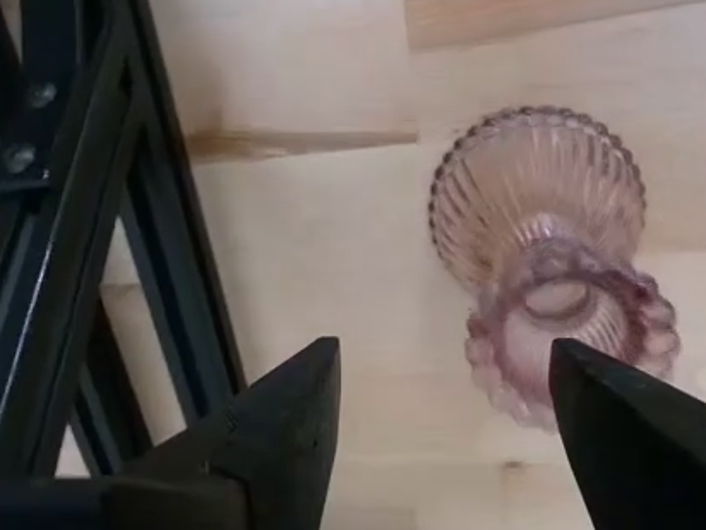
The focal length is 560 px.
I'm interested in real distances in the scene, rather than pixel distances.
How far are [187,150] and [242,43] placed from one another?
45mm

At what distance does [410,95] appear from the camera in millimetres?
185

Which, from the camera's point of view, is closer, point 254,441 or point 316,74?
point 254,441

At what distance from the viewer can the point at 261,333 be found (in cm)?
24.4

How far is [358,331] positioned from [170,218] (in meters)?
0.086

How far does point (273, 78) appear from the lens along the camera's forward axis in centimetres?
19.4

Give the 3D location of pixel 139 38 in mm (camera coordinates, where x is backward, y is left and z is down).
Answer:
(-186, 69, -74)

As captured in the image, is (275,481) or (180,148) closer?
(275,481)

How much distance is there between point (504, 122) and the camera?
180mm

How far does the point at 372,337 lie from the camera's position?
0.760 feet

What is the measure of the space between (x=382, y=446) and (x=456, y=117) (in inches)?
6.05

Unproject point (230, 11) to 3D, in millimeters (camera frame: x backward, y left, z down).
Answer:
(-187, 40, -84)

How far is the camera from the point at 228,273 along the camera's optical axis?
0.234 m

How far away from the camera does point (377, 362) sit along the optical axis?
237mm

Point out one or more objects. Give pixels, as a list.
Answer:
- pink fluted glass holder (552, 280)

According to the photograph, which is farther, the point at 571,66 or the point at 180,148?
the point at 180,148

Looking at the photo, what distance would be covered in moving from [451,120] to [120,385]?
18.4cm

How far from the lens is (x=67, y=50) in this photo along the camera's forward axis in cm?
16.4
